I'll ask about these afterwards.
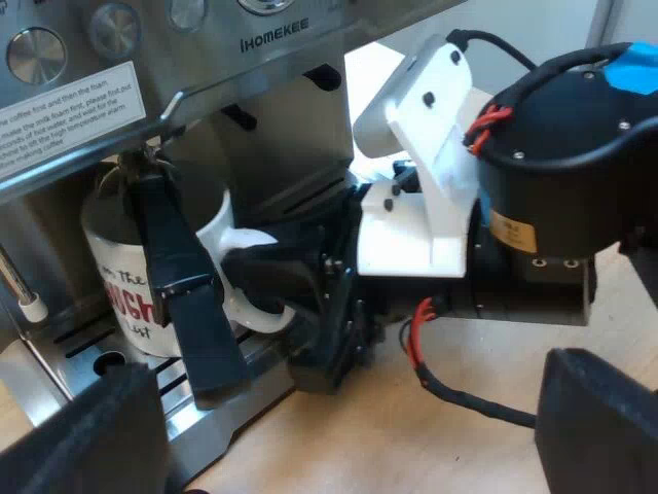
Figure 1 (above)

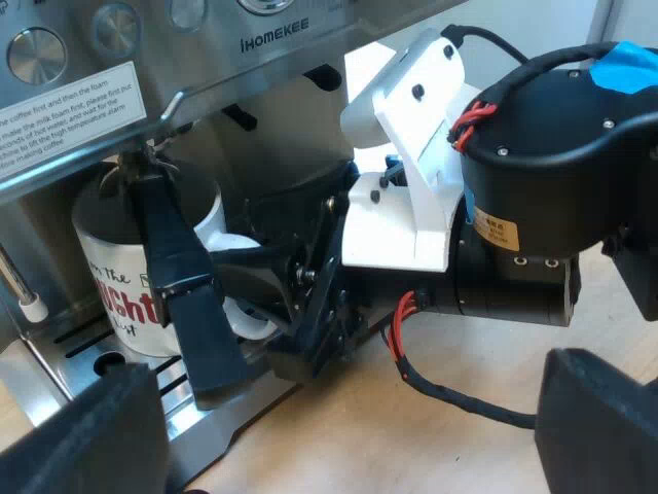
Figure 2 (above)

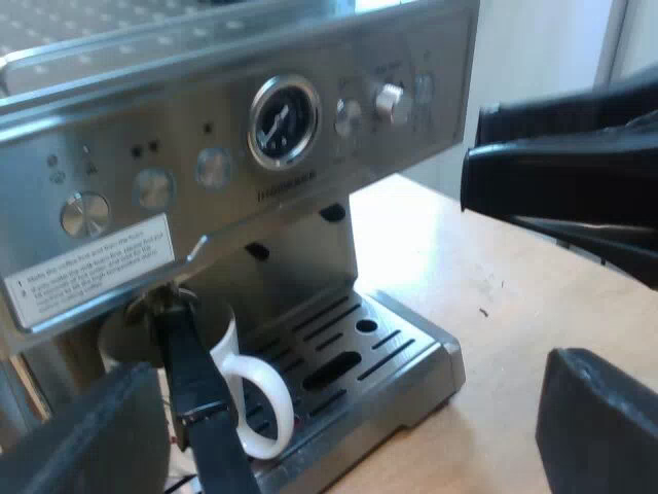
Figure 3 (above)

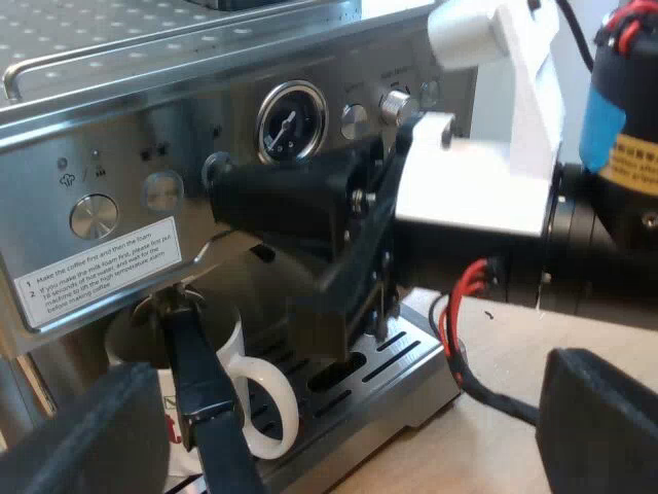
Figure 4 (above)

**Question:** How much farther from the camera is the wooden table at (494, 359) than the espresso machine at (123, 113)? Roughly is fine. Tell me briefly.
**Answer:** 13 in, approximately.

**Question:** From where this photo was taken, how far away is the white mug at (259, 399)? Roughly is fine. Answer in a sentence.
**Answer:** I'd estimate 18 in.

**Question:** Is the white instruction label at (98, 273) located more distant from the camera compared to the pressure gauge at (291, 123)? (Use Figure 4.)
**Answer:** no

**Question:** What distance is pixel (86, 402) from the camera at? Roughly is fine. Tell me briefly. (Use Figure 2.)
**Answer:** Roughly 4 in from the viewpoint.

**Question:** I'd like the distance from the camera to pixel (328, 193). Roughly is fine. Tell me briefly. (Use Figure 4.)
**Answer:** 9 in, roughly.

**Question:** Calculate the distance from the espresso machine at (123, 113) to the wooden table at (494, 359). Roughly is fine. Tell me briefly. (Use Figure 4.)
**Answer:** Best guess: 17 in.

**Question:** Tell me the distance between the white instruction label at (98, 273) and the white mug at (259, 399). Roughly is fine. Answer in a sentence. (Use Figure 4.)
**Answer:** I get 9 in.

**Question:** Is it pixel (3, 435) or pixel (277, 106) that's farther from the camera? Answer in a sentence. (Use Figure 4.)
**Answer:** I think pixel (3, 435).

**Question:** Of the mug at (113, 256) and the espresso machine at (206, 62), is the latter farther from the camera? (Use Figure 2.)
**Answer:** no

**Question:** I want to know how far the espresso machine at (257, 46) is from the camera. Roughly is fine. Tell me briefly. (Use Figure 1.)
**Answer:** Maybe 11 in.

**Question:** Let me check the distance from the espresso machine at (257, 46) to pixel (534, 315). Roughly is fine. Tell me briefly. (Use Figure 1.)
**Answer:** approx 7 in

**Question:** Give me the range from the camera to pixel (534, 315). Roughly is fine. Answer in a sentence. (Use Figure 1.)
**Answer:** The camera is 11 in from pixel (534, 315).

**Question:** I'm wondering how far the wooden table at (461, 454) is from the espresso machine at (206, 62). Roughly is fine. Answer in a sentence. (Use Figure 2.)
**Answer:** My estimate is 11 in.

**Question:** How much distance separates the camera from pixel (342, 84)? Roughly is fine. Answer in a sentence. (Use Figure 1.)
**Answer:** Its depth is about 19 in.

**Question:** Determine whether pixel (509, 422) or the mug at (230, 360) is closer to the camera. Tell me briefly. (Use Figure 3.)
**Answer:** Going with the mug at (230, 360).

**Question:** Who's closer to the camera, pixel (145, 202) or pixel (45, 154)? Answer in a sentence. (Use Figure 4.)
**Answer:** Pixel (45, 154) is the nearer one.

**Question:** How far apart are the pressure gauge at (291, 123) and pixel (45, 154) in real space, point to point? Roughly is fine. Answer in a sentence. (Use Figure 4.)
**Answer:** I get 5 in.

